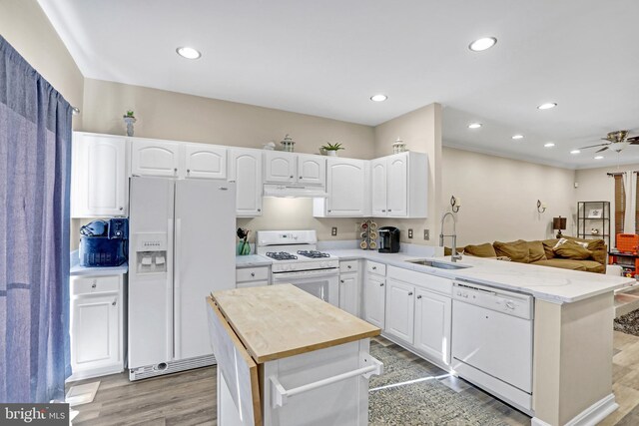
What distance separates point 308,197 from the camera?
3.77 m

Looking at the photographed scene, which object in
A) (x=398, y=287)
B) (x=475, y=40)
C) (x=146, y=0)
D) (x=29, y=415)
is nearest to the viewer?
(x=29, y=415)

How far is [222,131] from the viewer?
369 centimetres

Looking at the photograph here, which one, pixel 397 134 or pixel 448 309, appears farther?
pixel 397 134

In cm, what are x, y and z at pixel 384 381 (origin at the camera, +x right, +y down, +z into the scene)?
(57, 148, 269)

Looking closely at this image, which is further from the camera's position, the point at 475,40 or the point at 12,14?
the point at 475,40

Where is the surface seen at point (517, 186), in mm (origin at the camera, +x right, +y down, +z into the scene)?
(4369, -594, 6758)

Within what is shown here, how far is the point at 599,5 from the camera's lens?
1.94 meters

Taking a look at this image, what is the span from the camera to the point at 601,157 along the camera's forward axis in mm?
6852

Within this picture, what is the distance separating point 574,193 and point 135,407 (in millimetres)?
10285

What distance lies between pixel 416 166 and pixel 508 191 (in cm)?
412

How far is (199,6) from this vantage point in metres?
2.02

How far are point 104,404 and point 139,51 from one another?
282 centimetres

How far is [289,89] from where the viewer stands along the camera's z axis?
3344mm

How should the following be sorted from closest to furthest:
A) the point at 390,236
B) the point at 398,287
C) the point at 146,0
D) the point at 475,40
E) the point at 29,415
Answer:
the point at 29,415
the point at 146,0
the point at 475,40
the point at 398,287
the point at 390,236

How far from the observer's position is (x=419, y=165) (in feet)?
12.1

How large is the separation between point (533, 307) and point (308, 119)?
130 inches

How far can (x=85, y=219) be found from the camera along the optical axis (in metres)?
3.06

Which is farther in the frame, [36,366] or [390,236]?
[390,236]

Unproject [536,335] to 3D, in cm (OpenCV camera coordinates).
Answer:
(149, 84, 210)

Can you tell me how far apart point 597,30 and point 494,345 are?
2.43 m

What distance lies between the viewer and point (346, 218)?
4484mm

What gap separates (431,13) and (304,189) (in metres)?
2.21
